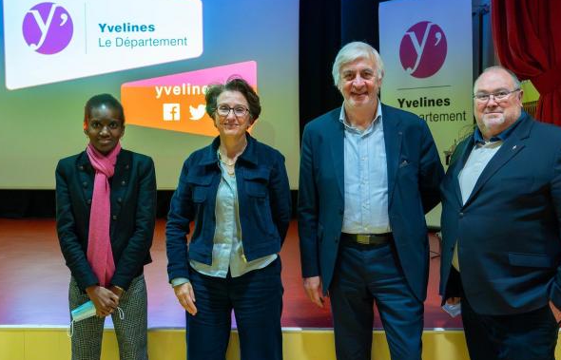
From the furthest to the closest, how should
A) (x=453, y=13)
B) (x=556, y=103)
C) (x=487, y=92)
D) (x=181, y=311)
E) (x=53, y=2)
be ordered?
(x=53, y=2) → (x=453, y=13) → (x=556, y=103) → (x=181, y=311) → (x=487, y=92)

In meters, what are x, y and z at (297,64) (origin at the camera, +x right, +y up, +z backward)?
(0.16, 1.14, -5.38)

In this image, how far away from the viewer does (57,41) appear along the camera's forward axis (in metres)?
5.27

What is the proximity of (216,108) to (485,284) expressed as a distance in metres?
1.03

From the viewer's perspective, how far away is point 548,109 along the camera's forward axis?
10.9 feet

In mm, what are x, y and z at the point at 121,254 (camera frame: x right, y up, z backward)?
(-577, -269, -1998)

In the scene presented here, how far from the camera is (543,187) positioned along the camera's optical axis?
156 centimetres

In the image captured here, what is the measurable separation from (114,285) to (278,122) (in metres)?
3.64

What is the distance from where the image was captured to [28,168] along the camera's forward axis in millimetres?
5729

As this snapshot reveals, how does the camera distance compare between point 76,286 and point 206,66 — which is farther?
point 206,66

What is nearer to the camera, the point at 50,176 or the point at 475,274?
the point at 475,274

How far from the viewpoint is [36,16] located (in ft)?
17.4

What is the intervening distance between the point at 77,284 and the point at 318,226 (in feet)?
2.94

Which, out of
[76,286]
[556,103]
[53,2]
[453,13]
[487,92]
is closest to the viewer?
[487,92]

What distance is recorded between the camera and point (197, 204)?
1.88 m

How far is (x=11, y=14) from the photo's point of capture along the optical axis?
5.36m

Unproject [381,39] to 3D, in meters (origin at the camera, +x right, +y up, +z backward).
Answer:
(0.87, 1.21, -4.69)

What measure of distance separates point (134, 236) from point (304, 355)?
875mm

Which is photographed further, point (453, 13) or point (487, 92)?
point (453, 13)

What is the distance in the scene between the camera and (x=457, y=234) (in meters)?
1.72

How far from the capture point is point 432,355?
7.37 feet

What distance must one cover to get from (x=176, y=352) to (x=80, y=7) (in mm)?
4002

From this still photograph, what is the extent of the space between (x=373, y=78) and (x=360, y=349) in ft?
3.07
